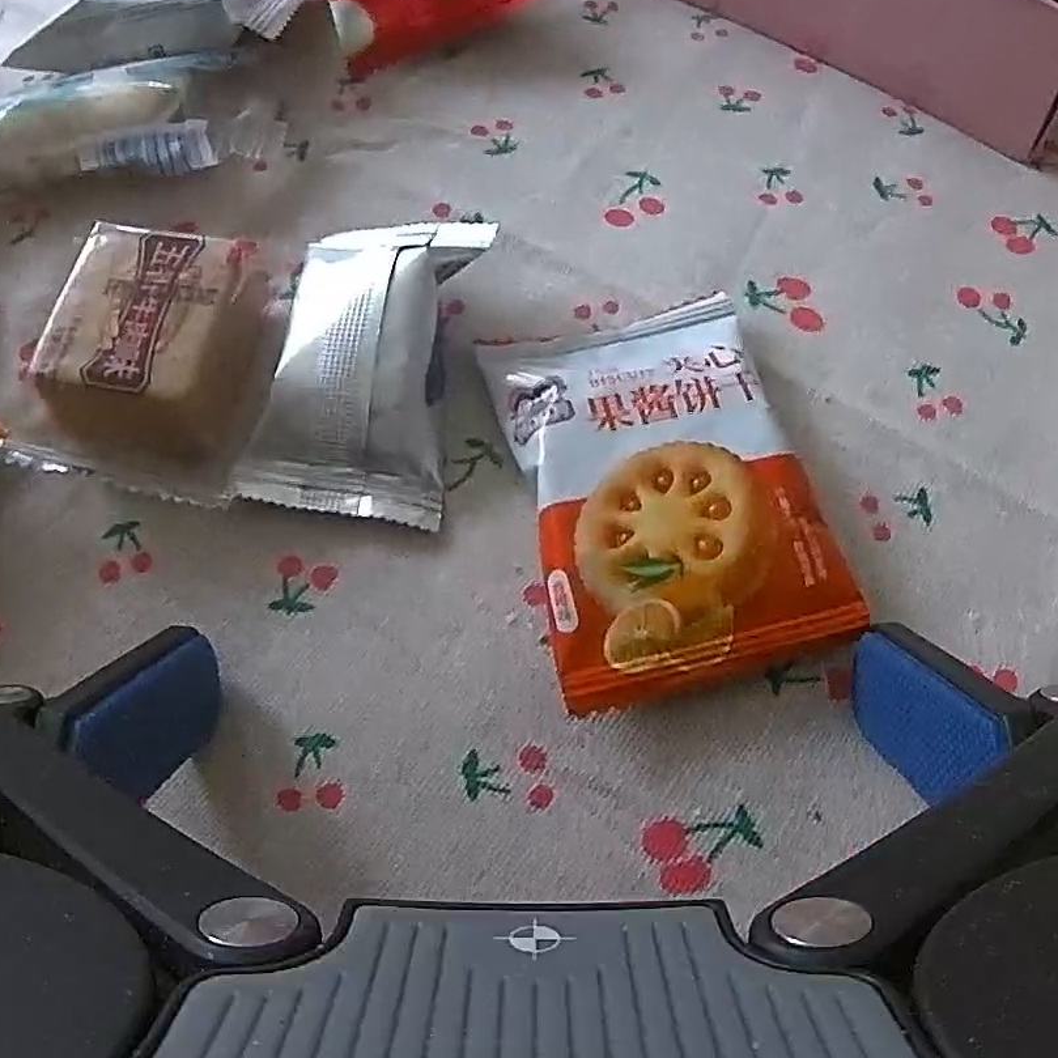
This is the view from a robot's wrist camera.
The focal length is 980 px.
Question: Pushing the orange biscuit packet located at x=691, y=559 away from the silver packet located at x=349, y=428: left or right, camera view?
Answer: Right

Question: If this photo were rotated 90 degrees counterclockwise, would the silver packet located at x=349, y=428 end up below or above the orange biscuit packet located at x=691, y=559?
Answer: Below

